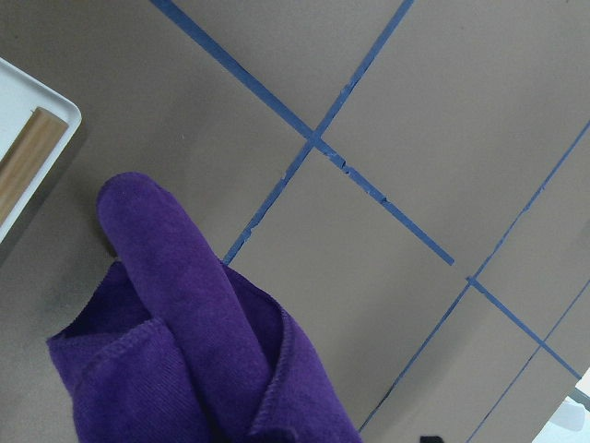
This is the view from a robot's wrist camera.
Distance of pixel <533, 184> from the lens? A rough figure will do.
Around 64 centimeters.
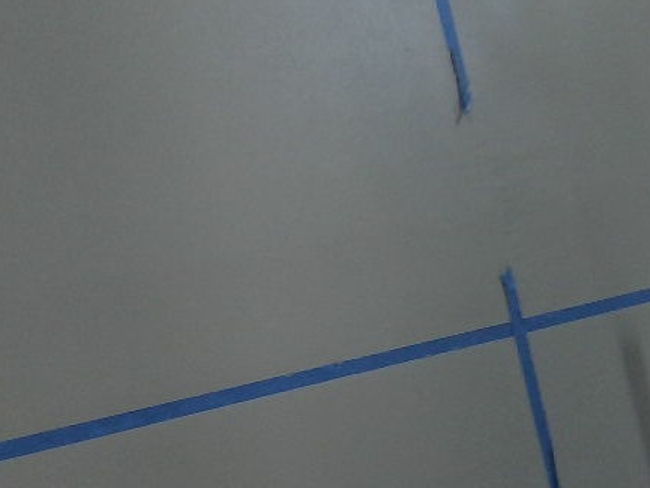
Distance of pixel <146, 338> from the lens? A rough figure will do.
Around 40 centimeters.
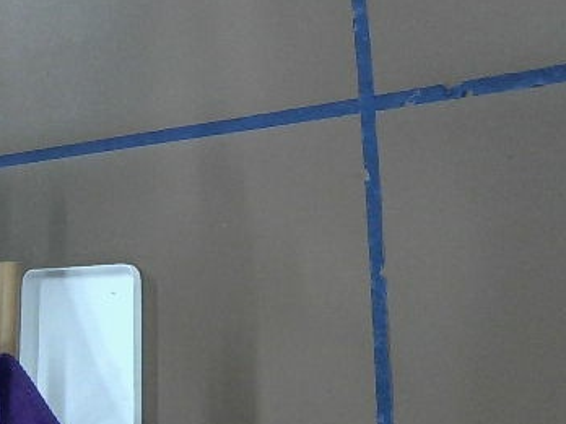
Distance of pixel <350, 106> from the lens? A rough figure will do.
Around 47 centimeters.
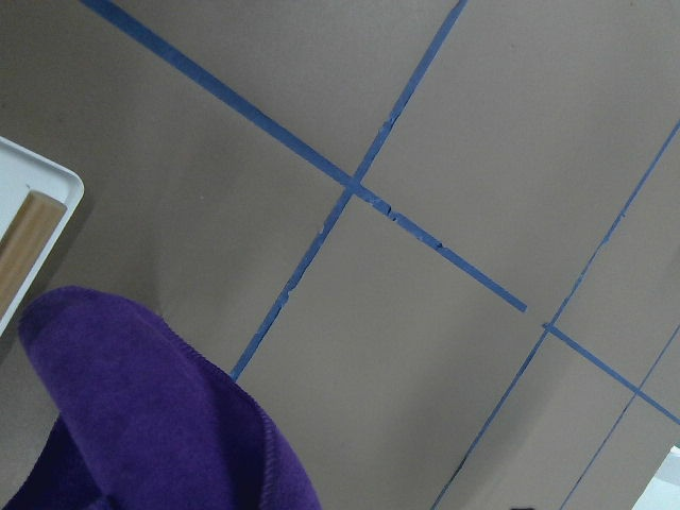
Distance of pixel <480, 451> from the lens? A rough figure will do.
Around 69 centimeters.
